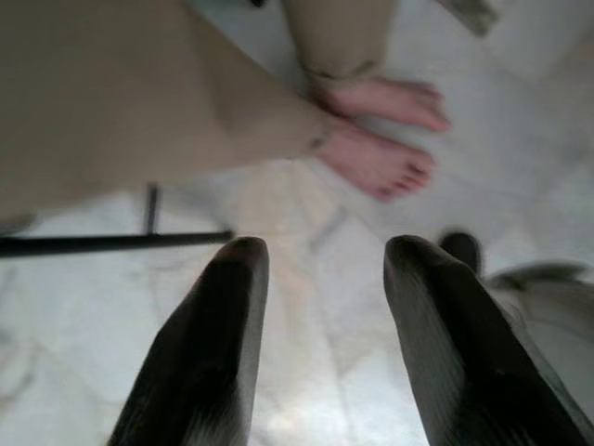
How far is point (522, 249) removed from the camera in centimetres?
56.8

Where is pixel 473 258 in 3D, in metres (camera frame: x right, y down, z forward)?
(0.272, 0.060, 0.580)

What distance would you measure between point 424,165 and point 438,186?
4.1 centimetres

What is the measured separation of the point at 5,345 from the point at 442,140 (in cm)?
104.4

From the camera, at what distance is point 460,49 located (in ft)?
1.94

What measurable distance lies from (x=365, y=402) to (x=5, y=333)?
0.84 meters

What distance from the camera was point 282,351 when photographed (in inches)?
25.89

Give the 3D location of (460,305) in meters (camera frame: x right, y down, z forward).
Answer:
(0.028, 0.015, 0.065)

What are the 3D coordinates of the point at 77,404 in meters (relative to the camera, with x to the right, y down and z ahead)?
(-0.498, 0.415, 0.835)

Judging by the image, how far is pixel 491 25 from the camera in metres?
0.58

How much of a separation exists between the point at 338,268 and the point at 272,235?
0.422 feet

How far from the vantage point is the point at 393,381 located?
0.61m

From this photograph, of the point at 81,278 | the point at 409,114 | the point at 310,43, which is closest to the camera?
the point at 310,43

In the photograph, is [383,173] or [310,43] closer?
[310,43]

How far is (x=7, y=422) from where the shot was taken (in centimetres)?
86.9

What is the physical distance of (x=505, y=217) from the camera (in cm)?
57.4

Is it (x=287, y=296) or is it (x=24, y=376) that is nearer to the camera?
(x=287, y=296)

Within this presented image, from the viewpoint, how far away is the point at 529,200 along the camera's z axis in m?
0.57

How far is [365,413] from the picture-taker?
0.62 metres

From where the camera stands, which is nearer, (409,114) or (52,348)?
(409,114)

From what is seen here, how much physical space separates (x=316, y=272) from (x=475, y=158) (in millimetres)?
316

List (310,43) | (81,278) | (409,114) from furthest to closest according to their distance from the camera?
1. (81,278)
2. (409,114)
3. (310,43)

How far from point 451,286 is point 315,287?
583mm
